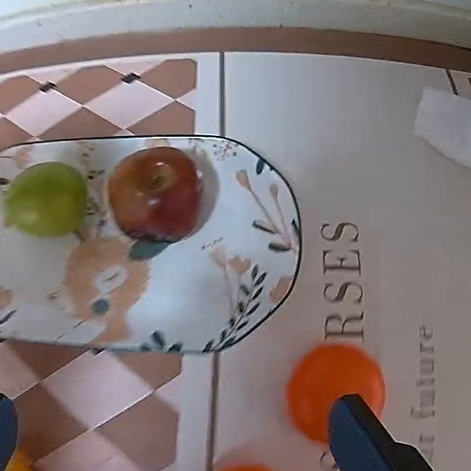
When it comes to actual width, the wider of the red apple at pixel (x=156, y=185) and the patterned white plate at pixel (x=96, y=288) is the patterned white plate.
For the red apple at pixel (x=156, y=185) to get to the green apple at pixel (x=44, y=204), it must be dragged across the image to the left.
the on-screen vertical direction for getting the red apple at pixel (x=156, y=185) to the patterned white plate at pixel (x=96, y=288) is down
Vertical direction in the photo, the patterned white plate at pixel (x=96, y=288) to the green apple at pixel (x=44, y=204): up.
